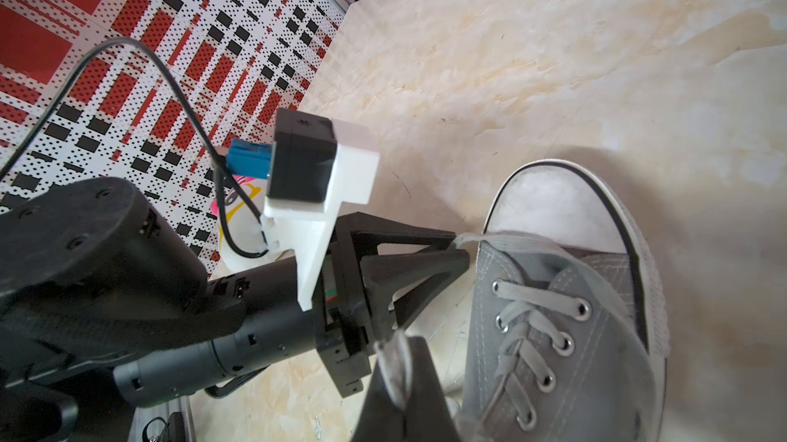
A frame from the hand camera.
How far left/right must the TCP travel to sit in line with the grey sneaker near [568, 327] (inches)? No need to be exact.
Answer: Right by 3 in.
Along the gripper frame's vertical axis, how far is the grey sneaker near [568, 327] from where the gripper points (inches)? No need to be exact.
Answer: Down by 1 in.
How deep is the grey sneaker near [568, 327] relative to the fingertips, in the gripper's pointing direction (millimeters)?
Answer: 33 mm.
